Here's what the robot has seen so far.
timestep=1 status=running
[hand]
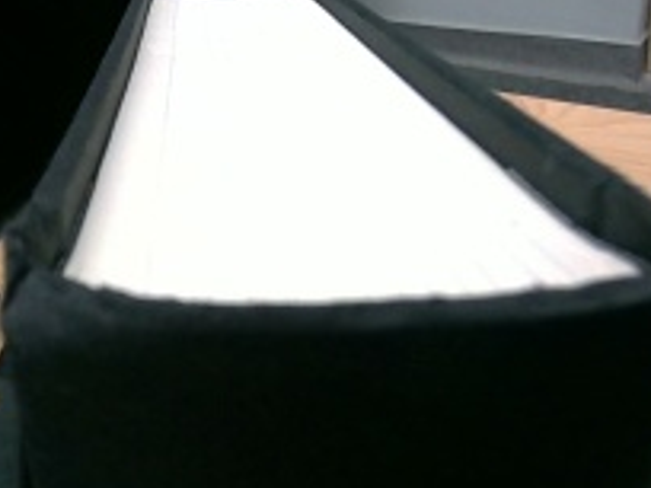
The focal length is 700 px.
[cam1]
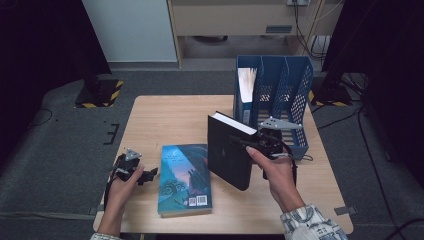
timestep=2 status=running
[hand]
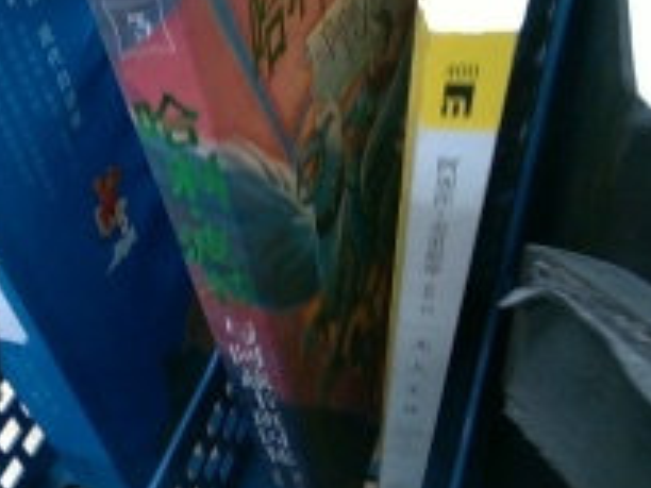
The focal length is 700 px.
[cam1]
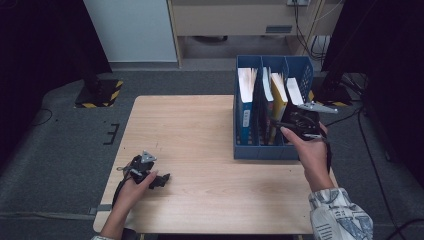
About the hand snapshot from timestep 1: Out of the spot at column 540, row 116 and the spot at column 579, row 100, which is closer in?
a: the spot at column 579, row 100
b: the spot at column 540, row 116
b: the spot at column 540, row 116
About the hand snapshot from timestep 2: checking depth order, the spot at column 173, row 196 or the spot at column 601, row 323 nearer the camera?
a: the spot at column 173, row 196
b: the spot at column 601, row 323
b: the spot at column 601, row 323
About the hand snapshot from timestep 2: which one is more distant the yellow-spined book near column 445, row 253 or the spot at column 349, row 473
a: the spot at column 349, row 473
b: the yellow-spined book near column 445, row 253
a: the spot at column 349, row 473
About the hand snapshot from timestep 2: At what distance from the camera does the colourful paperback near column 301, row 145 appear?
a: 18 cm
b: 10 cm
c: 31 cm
a: 18 cm
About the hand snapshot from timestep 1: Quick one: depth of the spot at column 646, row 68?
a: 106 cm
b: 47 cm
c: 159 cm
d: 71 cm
c: 159 cm
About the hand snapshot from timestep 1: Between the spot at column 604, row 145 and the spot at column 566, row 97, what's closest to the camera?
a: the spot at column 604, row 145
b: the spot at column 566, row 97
a: the spot at column 604, row 145
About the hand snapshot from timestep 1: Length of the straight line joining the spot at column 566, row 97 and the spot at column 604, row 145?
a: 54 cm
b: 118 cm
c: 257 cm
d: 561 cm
b: 118 cm
